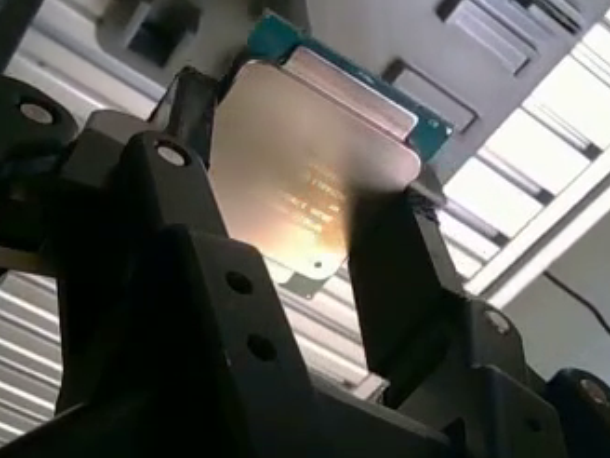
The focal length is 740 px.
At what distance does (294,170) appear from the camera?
14.3cm

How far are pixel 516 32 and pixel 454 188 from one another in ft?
0.347

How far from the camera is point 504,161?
1.481 ft

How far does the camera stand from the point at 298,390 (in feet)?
0.250

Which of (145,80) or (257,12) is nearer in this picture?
(257,12)

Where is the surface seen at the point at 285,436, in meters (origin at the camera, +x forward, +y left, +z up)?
(0.069, 0.002, -0.019)

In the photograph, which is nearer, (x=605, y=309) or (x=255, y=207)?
(x=255, y=207)

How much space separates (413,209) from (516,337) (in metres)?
0.036

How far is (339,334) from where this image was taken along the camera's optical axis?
523mm

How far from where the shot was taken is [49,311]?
496 mm

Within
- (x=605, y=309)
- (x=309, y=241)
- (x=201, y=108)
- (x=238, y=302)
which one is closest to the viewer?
(x=238, y=302)

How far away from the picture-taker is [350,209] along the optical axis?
0.150m

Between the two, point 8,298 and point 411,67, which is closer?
point 411,67

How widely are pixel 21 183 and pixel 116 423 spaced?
40 millimetres

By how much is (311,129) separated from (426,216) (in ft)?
0.097

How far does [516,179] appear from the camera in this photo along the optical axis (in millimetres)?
461

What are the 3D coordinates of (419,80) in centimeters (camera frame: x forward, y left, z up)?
(39.9, -6.2, 8.1)

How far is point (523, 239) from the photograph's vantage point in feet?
1.594

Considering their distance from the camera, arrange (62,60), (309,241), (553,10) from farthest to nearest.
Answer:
(62,60) > (553,10) > (309,241)

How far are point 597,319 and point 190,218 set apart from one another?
1.683 metres

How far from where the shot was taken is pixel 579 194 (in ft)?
1.541

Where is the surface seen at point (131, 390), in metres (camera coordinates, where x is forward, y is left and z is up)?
(0.082, 0.019, -0.018)

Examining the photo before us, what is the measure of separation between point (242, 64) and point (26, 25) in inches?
10.96
